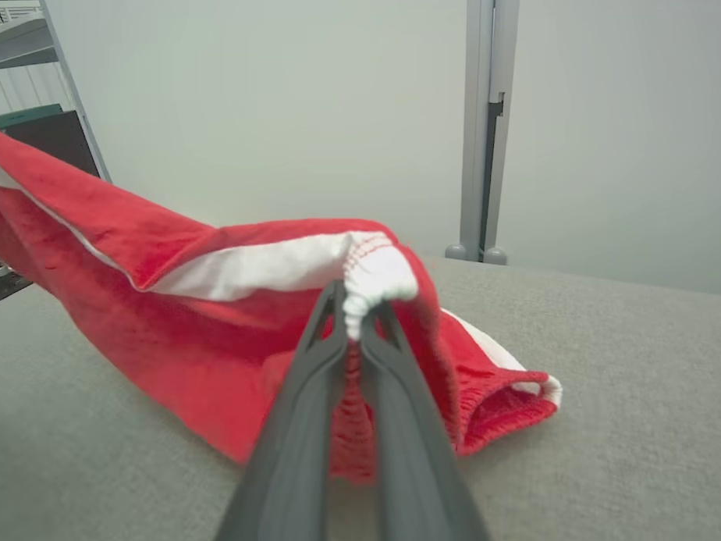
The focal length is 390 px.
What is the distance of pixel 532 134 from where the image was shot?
0.579 meters

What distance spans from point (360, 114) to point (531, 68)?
0.281 metres

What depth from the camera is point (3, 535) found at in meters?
0.195

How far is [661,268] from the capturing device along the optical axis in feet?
1.911

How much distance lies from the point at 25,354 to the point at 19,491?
156 millimetres

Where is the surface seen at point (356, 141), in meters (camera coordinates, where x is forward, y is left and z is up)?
(0.705, 0.009, 0.239)

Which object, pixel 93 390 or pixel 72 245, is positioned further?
pixel 93 390

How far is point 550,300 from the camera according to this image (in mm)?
336

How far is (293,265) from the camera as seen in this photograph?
0.114 metres

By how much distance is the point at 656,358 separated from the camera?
0.262 meters

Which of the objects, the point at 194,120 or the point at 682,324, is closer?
the point at 682,324

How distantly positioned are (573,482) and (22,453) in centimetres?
33.1

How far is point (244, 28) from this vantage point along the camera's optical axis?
0.693 meters

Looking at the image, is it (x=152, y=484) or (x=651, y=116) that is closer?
(x=152, y=484)

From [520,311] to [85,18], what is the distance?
1120 millimetres

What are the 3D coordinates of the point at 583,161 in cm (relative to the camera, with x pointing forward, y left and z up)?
(56.7, -33.0, 16.2)

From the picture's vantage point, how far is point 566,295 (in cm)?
34.3
